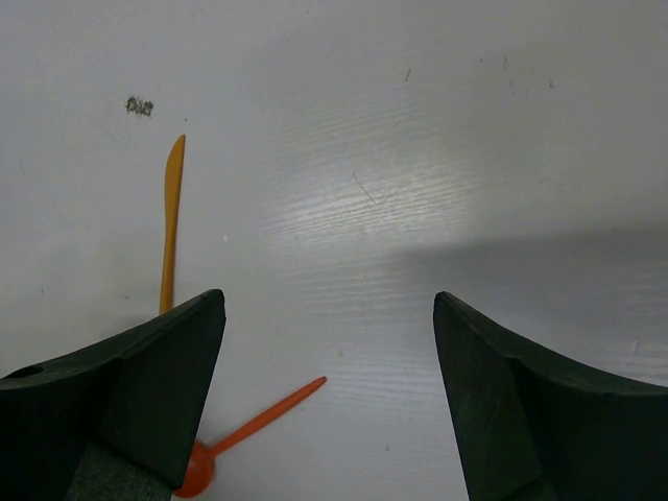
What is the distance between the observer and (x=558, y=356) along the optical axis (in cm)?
8.8

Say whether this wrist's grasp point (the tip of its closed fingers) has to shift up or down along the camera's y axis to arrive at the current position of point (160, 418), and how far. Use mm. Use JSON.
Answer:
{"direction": "down", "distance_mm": 22}

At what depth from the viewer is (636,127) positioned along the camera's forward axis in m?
0.167

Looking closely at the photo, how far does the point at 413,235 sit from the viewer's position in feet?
0.712

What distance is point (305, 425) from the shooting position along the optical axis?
10.53 inches

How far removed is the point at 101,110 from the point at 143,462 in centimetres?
31.2

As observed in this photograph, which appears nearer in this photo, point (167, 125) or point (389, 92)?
point (389, 92)

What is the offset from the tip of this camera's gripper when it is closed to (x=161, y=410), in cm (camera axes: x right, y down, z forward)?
(-3.9, 2.1, -5.0)

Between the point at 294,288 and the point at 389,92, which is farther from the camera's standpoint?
the point at 294,288

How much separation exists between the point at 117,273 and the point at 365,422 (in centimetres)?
23.5

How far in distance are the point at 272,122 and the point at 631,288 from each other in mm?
205

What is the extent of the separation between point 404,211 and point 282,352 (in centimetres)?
12.5

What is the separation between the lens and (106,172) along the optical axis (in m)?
0.326

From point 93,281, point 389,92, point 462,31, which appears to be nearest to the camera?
point 462,31

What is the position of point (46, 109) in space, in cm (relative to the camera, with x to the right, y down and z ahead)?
(-25.8, -12.0, 35.1)

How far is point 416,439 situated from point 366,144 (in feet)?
0.552

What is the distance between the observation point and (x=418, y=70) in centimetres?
20.4

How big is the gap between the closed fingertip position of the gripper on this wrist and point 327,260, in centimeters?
9.5

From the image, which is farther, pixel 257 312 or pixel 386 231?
pixel 257 312

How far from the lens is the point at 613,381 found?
2.76 inches

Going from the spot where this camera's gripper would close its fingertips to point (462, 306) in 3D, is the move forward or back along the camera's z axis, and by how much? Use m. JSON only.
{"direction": "back", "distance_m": 0.025}

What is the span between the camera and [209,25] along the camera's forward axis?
260 millimetres

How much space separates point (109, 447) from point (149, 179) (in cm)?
26.2

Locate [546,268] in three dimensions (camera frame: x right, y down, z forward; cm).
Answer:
(9.5, 1.0, 19.0)

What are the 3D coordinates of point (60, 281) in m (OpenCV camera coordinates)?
(-0.264, 0.031, 0.378)

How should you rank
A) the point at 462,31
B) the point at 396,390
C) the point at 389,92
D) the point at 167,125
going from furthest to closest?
the point at 167,125 > the point at 396,390 > the point at 389,92 > the point at 462,31

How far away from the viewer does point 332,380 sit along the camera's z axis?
0.830 feet
